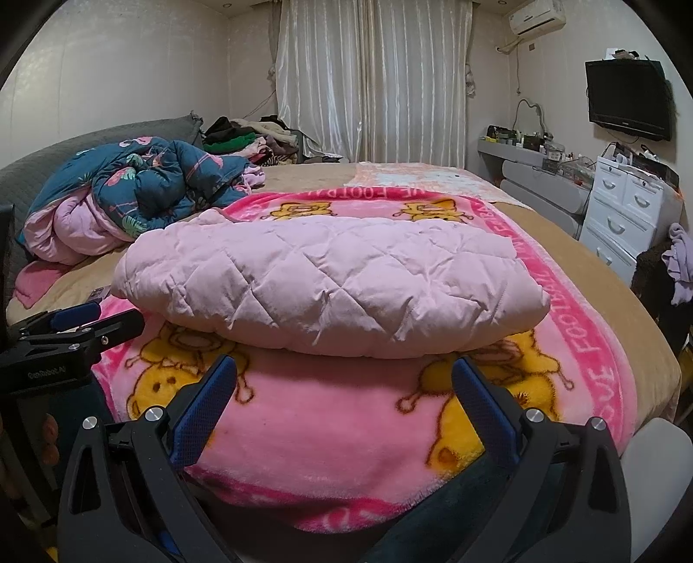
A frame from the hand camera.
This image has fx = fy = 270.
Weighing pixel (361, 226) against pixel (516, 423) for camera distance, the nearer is pixel (516, 423).
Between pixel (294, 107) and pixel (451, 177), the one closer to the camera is pixel (451, 177).
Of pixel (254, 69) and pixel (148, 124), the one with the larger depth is pixel (254, 69).
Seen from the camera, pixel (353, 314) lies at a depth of 0.25 meters.
